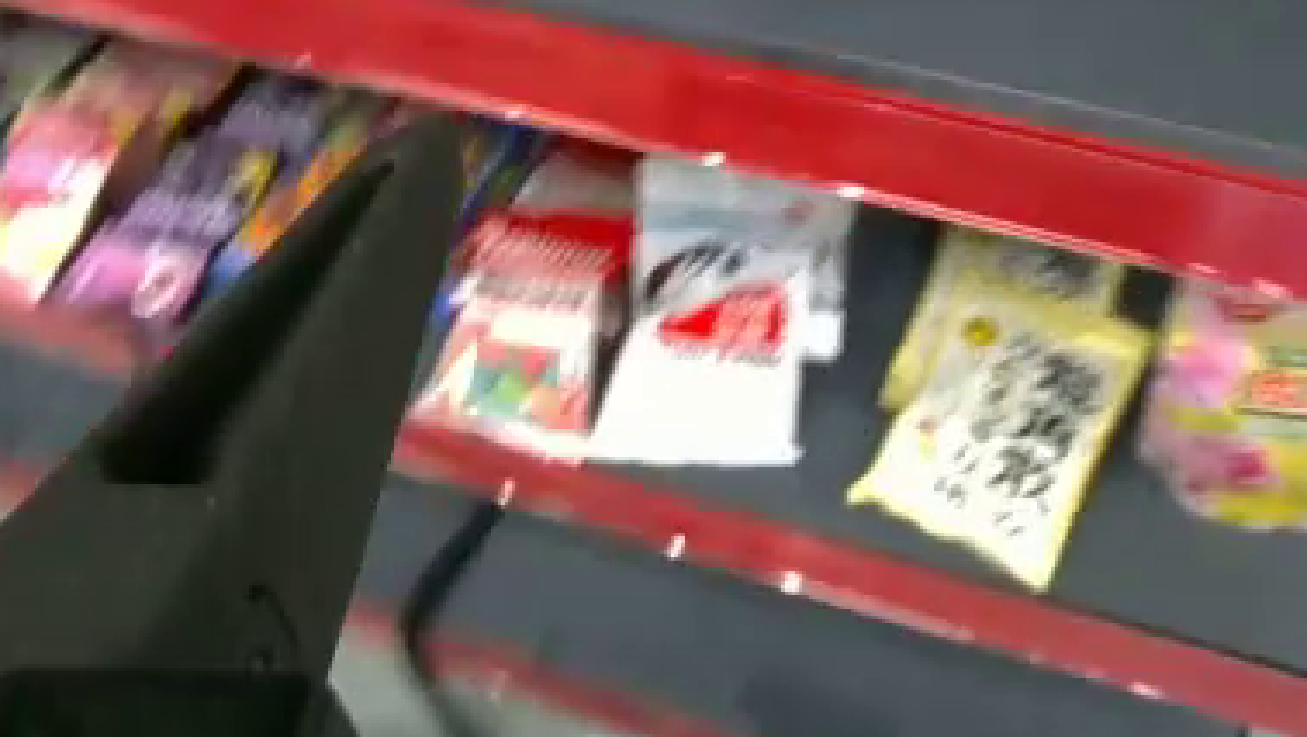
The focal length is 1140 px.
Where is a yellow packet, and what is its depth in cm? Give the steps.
Pixel: (990, 455)
Edges: (925, 383), (1098, 463)
Apparent size = √((1098 - 925)² + (463 - 383)²) = 191 px
True size ≈ 11.6 cm
Depth = focal length · true size / apparent size = 1140 · 11.6 / 191 = 69.2 cm
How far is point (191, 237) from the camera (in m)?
0.860
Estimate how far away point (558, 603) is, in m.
1.109
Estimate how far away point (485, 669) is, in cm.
110.0
